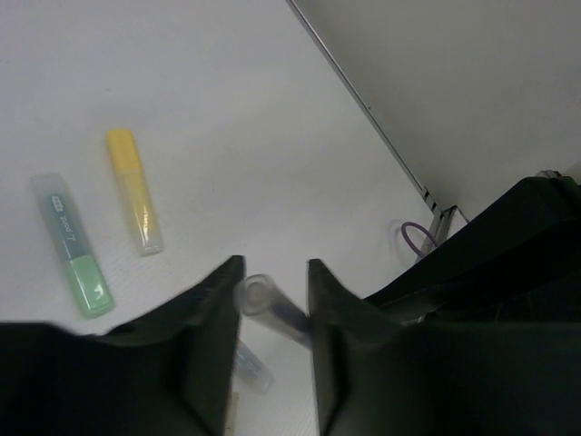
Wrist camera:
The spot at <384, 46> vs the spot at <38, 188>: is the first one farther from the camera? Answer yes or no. yes
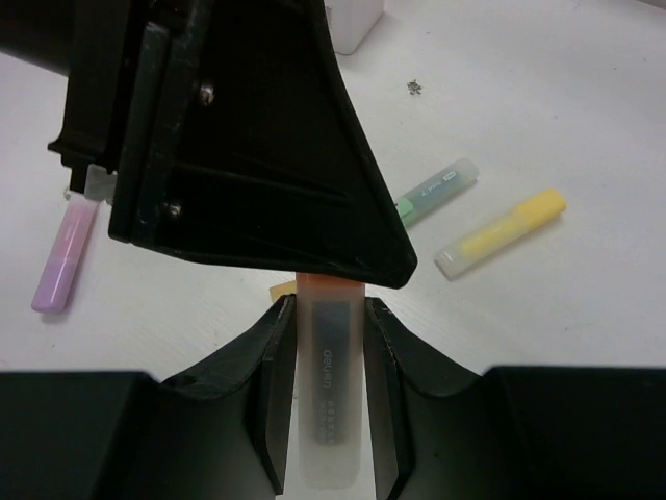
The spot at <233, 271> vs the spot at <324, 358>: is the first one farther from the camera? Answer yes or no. yes
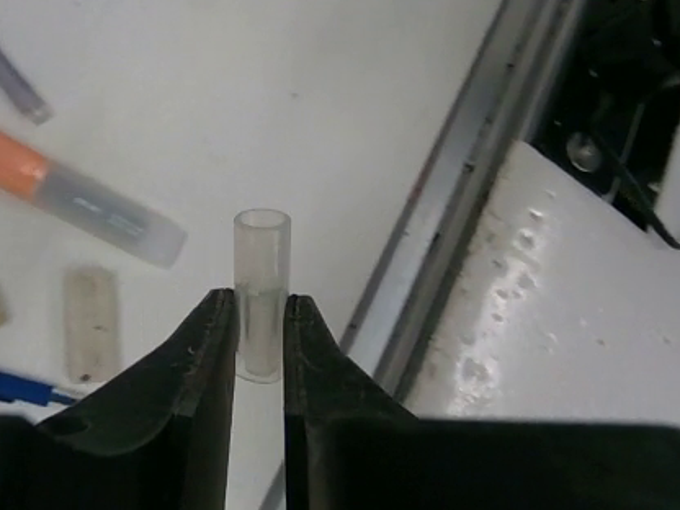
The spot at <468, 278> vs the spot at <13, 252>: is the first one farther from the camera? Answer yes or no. yes
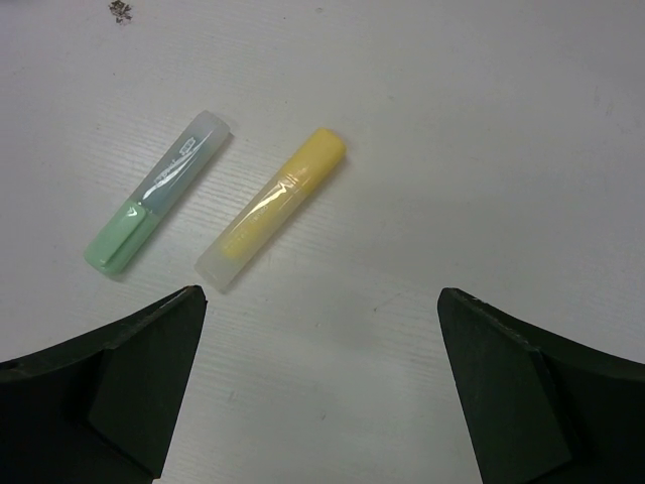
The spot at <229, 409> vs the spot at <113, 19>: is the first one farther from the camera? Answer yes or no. no
